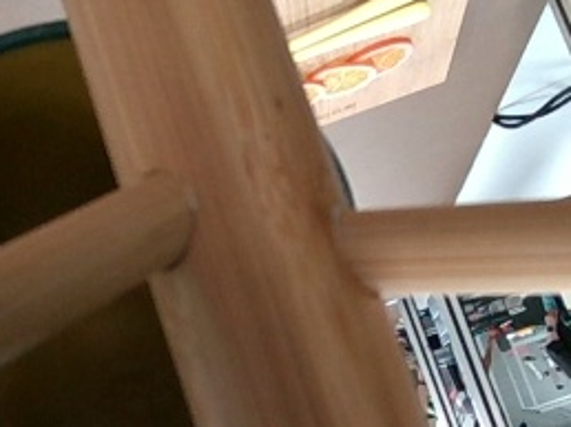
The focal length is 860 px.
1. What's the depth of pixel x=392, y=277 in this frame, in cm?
9 cm
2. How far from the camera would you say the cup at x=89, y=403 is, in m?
0.15 m
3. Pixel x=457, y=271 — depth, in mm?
86 mm
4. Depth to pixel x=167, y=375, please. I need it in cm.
15 cm
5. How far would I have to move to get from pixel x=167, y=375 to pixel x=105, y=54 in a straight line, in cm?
7 cm
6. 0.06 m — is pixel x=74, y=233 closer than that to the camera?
no
